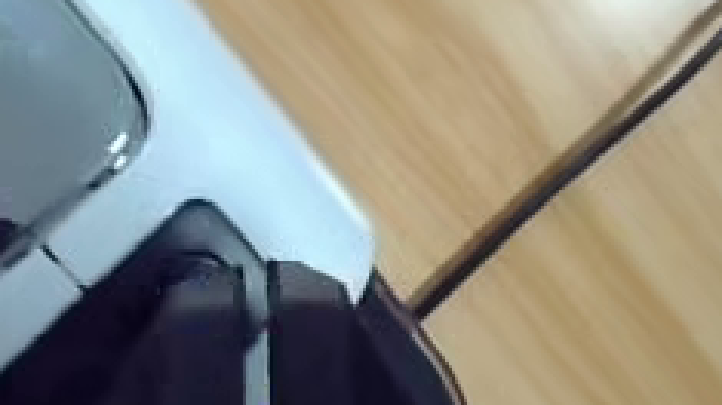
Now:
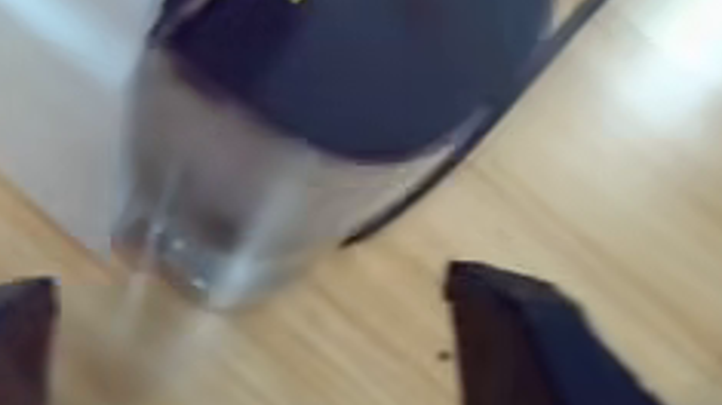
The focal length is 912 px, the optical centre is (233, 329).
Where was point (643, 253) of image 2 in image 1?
out of view
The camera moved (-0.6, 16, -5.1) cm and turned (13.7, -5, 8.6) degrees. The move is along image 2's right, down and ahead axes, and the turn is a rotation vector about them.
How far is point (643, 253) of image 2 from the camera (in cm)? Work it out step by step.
Same point in image 1: out of view, so can't triangulate
Depth by eye ≈ 40.9 cm
